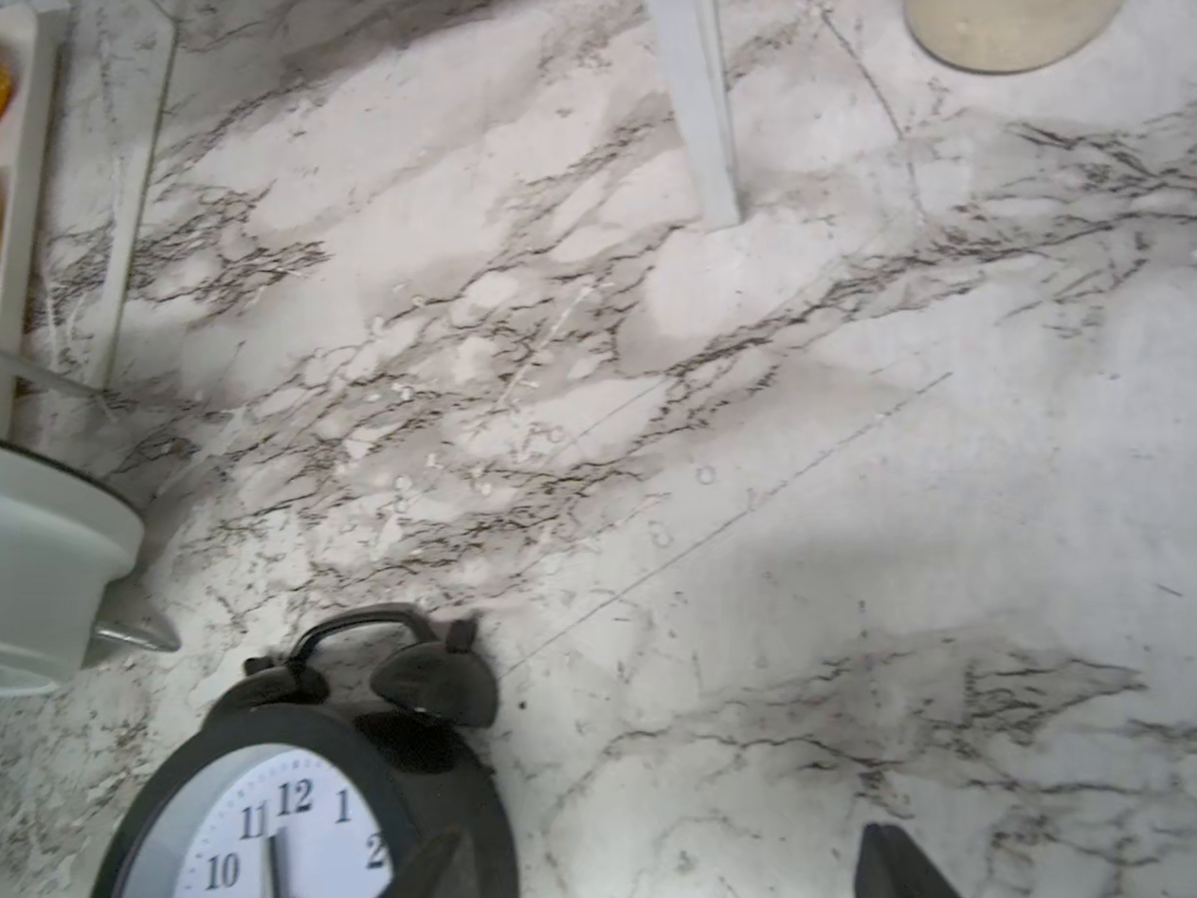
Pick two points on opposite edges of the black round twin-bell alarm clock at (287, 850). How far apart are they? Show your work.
Physical span ≈ 11.4 cm
Opposite edges: (108, 850), (513, 850)
Apparent span = 513 − 108 = 405 px
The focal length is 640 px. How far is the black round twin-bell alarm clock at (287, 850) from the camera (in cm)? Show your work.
Distance = focal length × physical span / apparent span = 640 × 11.4 / 405 = 18.0 cm
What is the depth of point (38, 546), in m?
0.19
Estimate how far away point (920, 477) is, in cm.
18.2
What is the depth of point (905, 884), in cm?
8.1
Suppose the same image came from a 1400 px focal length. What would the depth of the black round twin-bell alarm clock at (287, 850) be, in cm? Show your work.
Distance = focal length × physical span / apparent span = 1400 × 11.4 / 405 = 39.4 cm
